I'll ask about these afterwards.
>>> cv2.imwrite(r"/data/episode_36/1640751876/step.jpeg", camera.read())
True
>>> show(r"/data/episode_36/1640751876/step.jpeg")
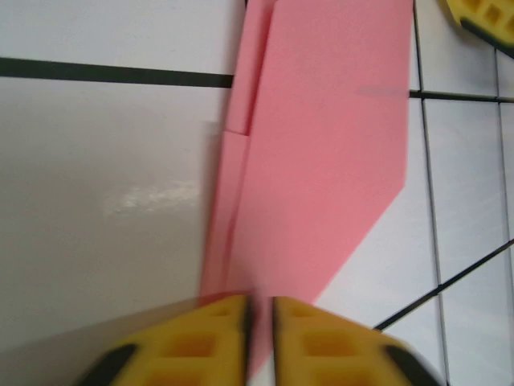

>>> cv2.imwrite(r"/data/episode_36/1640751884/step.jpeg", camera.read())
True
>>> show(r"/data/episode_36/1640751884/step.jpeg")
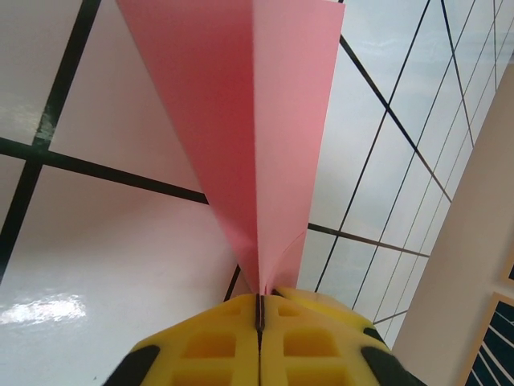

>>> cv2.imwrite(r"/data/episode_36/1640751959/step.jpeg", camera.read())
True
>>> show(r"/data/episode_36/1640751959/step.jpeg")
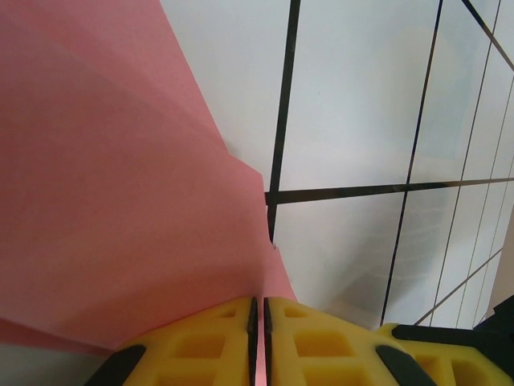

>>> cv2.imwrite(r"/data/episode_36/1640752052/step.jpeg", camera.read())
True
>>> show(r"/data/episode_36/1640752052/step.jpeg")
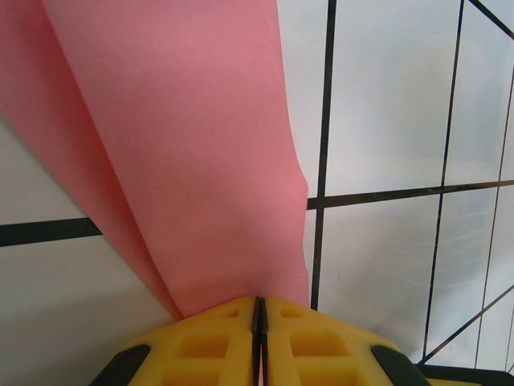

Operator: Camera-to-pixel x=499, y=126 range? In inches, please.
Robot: 8.6
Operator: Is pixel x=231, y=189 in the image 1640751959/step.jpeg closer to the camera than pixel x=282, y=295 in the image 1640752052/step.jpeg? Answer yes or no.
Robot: yes
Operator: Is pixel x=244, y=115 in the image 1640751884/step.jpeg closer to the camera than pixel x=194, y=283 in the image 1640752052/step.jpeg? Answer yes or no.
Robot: no
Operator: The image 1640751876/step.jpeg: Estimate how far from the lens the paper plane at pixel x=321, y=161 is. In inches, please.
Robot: 4.5
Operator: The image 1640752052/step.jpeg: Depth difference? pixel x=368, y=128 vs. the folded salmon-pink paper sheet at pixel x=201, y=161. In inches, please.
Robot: 1.8
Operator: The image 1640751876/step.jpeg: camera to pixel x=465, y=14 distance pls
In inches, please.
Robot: 6.3
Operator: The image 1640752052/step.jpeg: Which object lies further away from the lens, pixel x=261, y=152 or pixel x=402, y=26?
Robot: pixel x=402, y=26
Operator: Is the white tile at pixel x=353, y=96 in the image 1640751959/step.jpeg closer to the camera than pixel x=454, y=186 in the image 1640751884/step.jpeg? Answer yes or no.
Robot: yes
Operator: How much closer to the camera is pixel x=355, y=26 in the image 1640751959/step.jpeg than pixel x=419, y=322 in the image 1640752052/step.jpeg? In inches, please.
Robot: 2.7
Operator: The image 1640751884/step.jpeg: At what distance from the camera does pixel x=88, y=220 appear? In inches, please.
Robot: 3.9
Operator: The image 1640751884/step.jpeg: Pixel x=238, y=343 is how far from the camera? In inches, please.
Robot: 2.6
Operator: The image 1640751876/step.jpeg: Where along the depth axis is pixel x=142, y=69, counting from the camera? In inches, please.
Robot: 3.2
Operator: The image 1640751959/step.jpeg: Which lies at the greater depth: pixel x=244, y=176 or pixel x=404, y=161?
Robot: pixel x=404, y=161
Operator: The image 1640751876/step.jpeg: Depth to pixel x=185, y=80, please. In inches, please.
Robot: 3.4
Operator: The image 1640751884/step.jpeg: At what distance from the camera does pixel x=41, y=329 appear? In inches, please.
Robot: 3.9
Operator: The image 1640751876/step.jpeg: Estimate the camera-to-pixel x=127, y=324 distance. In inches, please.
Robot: 3.1
